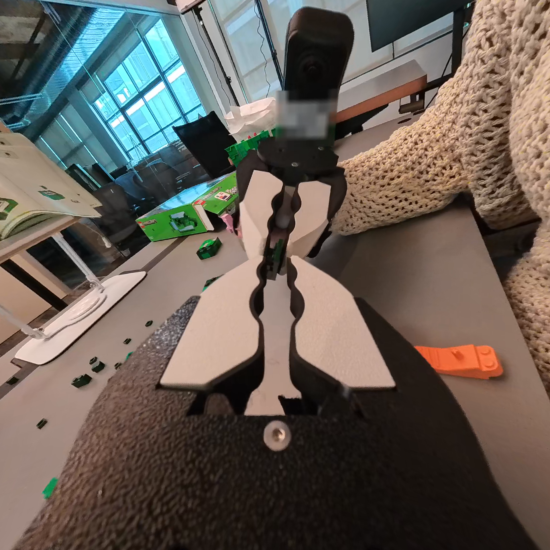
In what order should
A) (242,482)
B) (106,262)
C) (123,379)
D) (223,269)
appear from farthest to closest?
1. (106,262)
2. (223,269)
3. (123,379)
4. (242,482)

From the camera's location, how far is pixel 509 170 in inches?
7.49

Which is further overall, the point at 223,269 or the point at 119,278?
the point at 119,278

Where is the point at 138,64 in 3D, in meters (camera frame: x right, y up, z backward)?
(-2.428, 3.738, -4.105)

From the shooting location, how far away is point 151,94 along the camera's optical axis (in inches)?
172.16

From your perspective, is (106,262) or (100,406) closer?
(100,406)

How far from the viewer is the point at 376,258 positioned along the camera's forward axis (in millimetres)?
255

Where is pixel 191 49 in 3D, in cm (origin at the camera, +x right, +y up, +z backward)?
(-128.4, 346.0, -354.8)

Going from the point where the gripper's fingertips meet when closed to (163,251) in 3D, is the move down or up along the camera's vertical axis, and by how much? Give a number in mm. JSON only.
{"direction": "up", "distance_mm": 50}

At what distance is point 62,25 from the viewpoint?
121.85 inches

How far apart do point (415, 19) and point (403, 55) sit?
140.0cm

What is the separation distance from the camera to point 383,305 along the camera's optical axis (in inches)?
7.95

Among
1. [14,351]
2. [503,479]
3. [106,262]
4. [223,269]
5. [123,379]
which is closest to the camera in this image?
[123,379]

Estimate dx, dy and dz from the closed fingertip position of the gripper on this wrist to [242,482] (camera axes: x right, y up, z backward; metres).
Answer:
(-0.006, -0.048, 0.101)

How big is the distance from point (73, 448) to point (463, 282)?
0.245 meters

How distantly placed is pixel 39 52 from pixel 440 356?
5.984 m

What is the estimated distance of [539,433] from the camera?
110 millimetres

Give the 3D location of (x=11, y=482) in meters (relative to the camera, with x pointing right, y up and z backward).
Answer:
(-0.237, -0.186, -0.207)

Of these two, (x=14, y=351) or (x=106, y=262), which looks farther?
(x=106, y=262)

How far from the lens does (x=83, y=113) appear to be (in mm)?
4605

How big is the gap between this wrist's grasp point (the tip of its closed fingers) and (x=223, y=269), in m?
0.250

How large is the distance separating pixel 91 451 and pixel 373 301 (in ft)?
0.675

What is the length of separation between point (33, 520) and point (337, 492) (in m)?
0.272

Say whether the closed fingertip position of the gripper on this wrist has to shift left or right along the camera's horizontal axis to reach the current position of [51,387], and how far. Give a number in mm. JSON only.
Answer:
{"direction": "left", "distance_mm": 292}

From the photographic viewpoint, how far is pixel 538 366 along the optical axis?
5.78 inches

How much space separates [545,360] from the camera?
0.146 m

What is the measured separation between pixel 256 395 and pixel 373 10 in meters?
3.012
